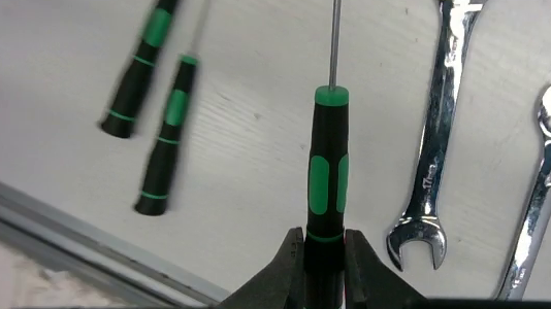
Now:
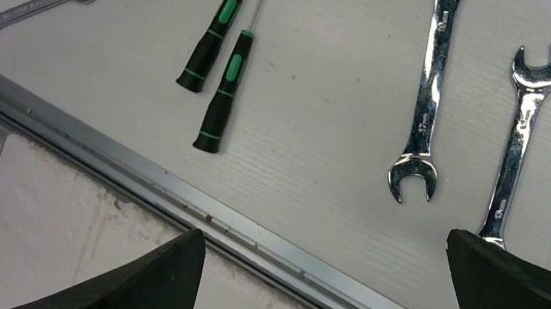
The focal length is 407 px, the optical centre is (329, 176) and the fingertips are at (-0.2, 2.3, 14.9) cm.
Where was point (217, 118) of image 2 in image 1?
[161, 174]
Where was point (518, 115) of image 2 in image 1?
[543, 169]
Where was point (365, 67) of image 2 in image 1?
[351, 105]
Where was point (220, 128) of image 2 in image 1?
[165, 183]
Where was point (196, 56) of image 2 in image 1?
[122, 94]
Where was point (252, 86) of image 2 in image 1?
[203, 126]
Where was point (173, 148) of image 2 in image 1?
[107, 209]
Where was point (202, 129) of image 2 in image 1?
[144, 189]
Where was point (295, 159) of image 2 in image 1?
[267, 219]
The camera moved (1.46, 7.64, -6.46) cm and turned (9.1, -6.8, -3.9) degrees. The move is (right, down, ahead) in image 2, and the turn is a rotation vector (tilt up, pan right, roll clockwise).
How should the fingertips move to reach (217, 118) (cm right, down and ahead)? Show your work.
In image 1: (161, 174)
Lens distortion: small
With the camera's turn undone = (161, 174) rotated by (-9.1, 6.8, 3.9) degrees = (212, 228)
Disparity in y = 228 − 118 = 110 px
Pixels from centre = 228 − 176 = 52 px
Depth = (focal length × move down − pixels from centre × move ahead) ÷ disparity = (407 × 7.64 − 52 × (-6.46)) ÷ 110 = (3109.48 − (-335.92)) ÷ 110 = 3445.4 ÷ 110 = 31.3 cm
Right of the camera = (x − centre x) × depth ÷ focal length = (217 − 329) × 31.3 ÷ 407 = -8.6 cm
Down from the camera = (y − centre y) × depth ÷ focal length = (118 − 176) × 31.3 ÷ 407 = -4.5 cm
Offset = (right, down, depth) − fingertips = (-8.6, -4.5, 31.3) − (-0.2, 2.3, 14.9) = (-8.4, -6.8, 16.4) cm
If I closed now, would that point be between the fingertips? no
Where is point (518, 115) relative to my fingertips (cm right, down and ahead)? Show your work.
In image 1: (543, 169)
Lens distortion: small
With the camera's turn undone = (543, 169) rotated by (-9.1, 6.8, 3.9) degrees = (610, 254)
Disparity in y = 254 − 115 = 139 px
Pixels from centre = 254 − 176 = 78 px
Depth = (focal length × move down − pixels from centre × move ahead) ÷ disparity = (407 × 7.64 − 78 × (-6.46)) ÷ 139 = (3109.48 − (-503.88)) ÷ 139 = 3613.36 ÷ 139 = 26.0 cm
Right of the camera = (x − centre x) × depth ÷ focal length = (518 − 329) × 26.0 ÷ 407 = 12.1 cm
Down from the camera = (y − centre y) × depth ÷ focal length = (115 − 176) × 26.0 ÷ 407 = -3.9 cm
Offset = (right, down, depth) − fingertips = (12.1, -3.9, 26.0) − (-0.2, 2.3, 14.9) = (12.3, -6.2, 11.1) cm
If I closed now, would that point be between the fingertips? no
